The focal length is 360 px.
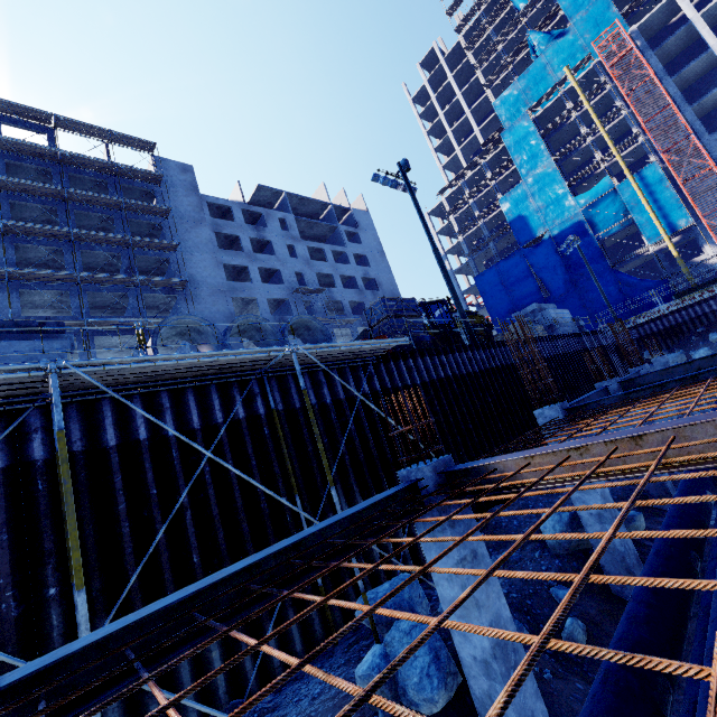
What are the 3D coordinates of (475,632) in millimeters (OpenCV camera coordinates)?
(477, 1116, 1461)

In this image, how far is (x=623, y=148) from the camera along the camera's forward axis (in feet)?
138

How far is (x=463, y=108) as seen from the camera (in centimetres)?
6431

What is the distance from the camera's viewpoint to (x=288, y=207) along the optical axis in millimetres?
48094

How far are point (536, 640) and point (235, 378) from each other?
26.1 feet

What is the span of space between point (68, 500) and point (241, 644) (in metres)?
4.25

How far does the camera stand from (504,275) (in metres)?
52.1

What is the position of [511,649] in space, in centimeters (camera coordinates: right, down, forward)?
(198, 377, 465)

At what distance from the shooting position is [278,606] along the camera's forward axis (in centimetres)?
715

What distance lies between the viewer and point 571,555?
8742mm

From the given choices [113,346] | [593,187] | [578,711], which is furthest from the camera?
[593,187]

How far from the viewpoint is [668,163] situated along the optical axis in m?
37.4

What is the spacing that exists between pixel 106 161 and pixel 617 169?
57.5m

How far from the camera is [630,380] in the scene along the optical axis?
38.1 ft

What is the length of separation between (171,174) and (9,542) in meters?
42.7

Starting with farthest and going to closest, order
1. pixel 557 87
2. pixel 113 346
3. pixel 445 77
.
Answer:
pixel 445 77
pixel 557 87
pixel 113 346

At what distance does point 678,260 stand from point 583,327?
1993 centimetres

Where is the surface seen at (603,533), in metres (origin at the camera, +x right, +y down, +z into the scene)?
(1.30, 0.93, 1.91)

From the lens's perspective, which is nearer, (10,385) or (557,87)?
(10,385)

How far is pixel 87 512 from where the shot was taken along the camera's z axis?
601 centimetres

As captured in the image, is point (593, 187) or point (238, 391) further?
point (593, 187)

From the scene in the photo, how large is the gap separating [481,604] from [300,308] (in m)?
39.7

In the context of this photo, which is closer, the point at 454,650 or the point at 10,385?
the point at 10,385
